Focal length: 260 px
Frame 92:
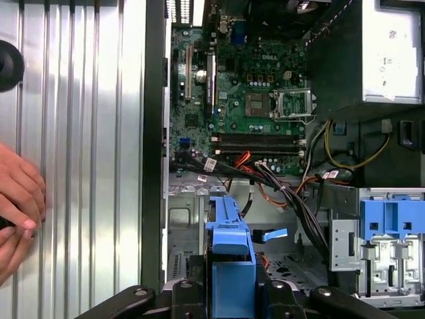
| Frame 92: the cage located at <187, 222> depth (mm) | 447 |
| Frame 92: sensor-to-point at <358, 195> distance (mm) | 314 |
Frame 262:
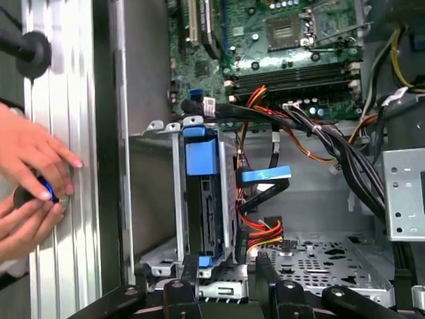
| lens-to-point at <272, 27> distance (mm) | 340 |
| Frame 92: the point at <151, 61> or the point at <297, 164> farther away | point at <297, 164> |
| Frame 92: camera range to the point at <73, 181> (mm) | 431 |
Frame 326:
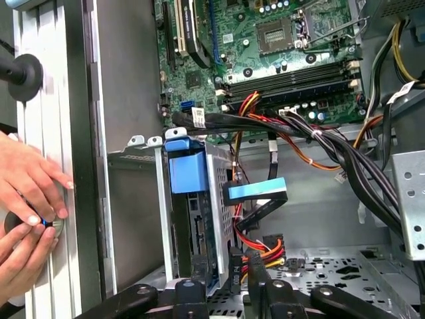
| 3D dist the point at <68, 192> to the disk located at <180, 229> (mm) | 299 |
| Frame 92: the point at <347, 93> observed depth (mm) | 351 |
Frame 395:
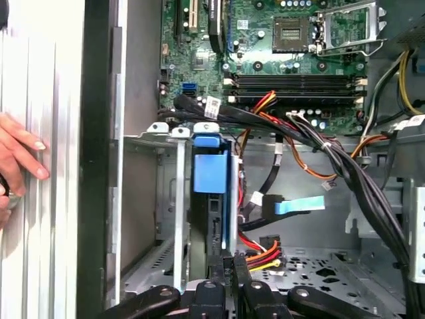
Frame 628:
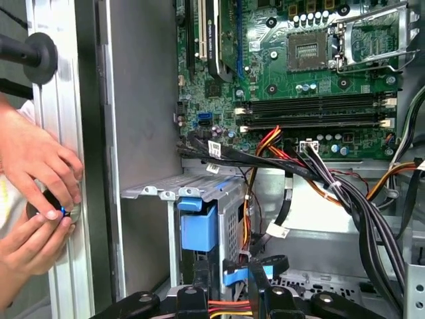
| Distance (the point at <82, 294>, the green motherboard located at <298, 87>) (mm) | 481 |
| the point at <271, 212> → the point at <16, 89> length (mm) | 863 |
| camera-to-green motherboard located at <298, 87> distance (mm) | 291 |
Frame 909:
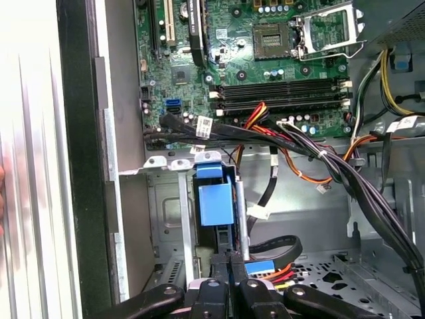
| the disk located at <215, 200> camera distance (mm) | 171 |
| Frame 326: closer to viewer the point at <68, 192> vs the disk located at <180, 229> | disk located at <180, 229> |
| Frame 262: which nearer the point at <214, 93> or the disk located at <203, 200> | disk located at <203, 200> |
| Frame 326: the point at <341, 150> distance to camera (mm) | 229 |
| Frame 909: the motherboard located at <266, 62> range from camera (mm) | 308 |
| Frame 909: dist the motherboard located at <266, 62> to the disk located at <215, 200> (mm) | 206 |
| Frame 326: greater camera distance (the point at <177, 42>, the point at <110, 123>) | point at <177, 42> |
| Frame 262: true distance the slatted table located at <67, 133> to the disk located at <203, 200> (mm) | 332 |
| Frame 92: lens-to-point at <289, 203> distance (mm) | 384 |
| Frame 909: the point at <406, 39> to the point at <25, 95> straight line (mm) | 445 |
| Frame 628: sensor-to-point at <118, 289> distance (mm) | 212 |
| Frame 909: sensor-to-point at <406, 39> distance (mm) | 272 |
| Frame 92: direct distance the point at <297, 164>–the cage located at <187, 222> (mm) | 214 |
